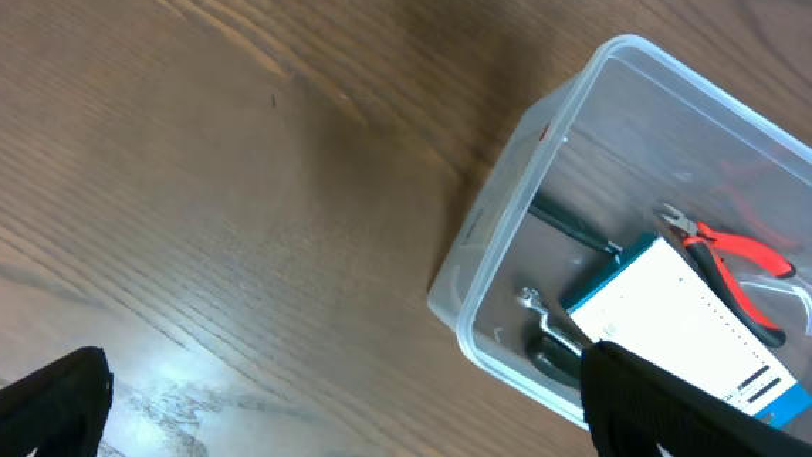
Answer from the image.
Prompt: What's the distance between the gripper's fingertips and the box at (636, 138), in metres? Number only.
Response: 0.321

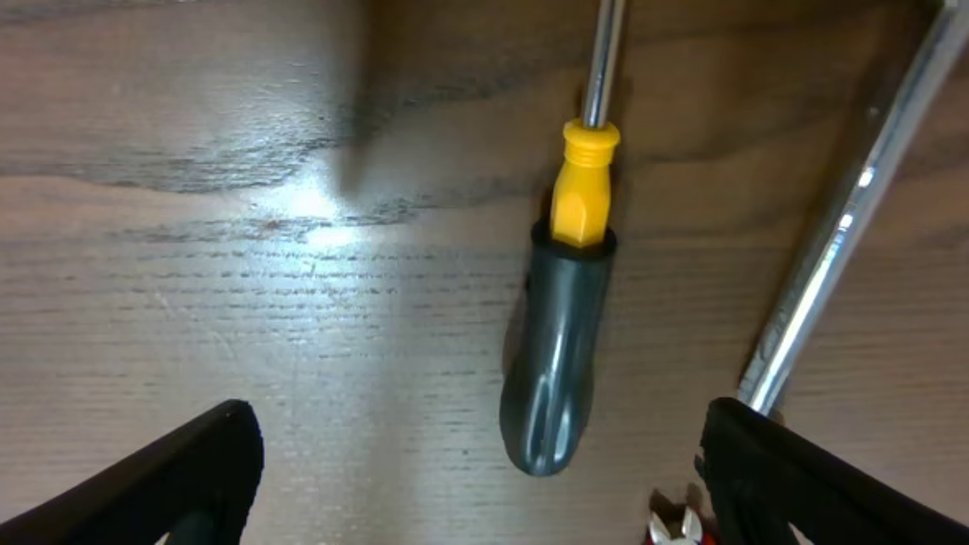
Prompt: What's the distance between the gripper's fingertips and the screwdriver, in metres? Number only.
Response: 0.036

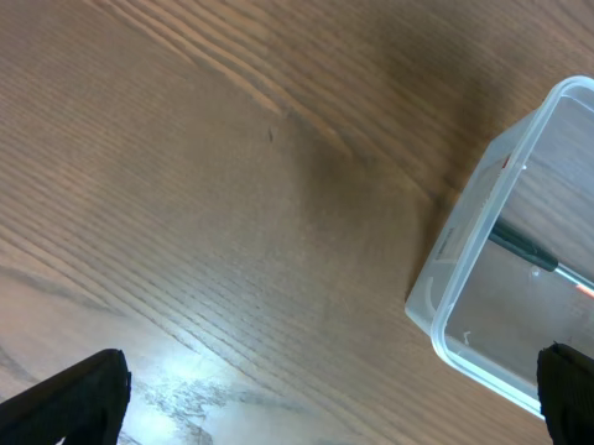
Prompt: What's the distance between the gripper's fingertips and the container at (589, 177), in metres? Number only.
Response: 0.331

